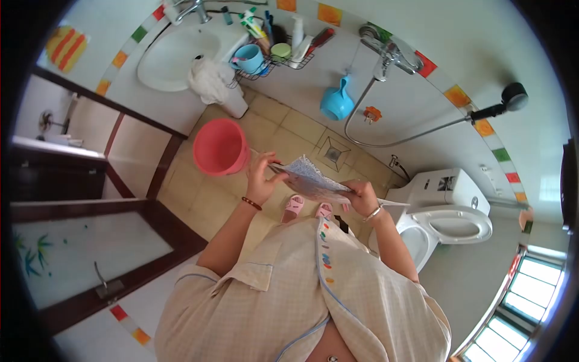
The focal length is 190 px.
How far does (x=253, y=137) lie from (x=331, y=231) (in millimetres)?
1276

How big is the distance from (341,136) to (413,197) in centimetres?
68.9

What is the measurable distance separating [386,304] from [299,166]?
0.285m

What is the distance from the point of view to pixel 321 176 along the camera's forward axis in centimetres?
37.1

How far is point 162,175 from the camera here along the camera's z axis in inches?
57.95

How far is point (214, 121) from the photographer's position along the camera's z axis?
40.18 inches

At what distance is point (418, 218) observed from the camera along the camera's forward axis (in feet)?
2.673

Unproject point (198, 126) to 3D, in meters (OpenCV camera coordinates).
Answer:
(-0.833, -0.520, 1.411)

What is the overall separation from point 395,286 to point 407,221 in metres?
0.838

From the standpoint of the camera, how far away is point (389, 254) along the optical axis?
359 mm

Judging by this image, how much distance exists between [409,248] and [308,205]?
102.4 centimetres

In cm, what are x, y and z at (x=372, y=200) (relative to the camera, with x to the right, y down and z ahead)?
(17.5, 3.2, 38.7)

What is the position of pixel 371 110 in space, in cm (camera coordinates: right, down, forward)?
(37.6, -36.6, 78.2)

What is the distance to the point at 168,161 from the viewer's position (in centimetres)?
145.5

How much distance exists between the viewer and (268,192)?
42.8 centimetres

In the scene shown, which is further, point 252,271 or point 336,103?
point 336,103

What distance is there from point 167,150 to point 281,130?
1.098 metres

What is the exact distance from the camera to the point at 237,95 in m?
1.179

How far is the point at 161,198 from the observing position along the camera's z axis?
4.879ft
